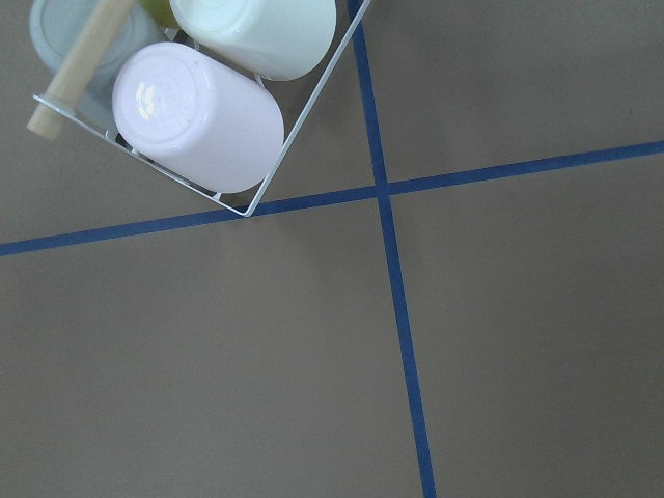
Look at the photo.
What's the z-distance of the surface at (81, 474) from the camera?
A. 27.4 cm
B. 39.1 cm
B.
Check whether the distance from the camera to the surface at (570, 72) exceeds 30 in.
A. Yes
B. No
B.
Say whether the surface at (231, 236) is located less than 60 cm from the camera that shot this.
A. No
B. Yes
B.
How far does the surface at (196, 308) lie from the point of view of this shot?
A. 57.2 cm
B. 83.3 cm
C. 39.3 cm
C.
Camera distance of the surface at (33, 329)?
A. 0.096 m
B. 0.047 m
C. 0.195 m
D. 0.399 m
D.
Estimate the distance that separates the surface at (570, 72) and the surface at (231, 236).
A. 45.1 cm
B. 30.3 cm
B.
